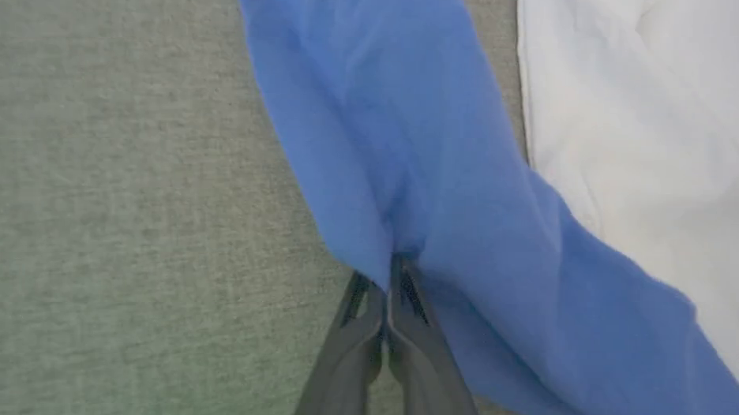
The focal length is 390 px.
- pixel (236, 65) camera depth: 4.9 inches.
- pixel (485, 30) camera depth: 6.2 inches.
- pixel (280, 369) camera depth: 3.8 inches.
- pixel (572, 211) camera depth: 4.9 inches.
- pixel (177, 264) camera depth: 3.9 inches.
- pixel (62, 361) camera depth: 3.4 inches.
